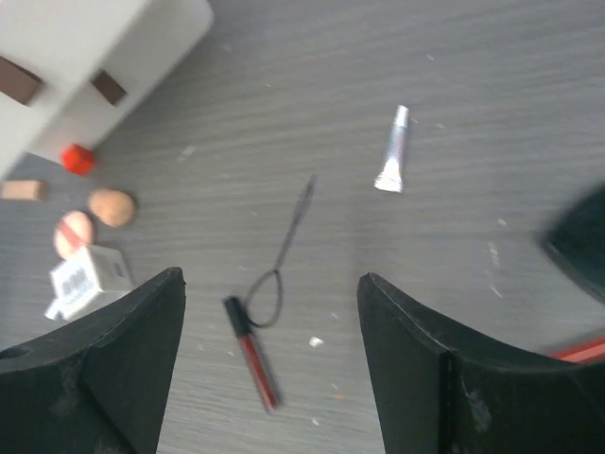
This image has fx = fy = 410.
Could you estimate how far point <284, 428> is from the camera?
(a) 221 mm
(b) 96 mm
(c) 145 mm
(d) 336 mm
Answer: d
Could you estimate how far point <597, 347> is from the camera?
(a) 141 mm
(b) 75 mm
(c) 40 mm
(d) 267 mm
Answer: d
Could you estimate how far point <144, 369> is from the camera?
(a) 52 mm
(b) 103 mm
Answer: b
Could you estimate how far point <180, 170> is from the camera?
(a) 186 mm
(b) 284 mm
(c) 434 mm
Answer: c
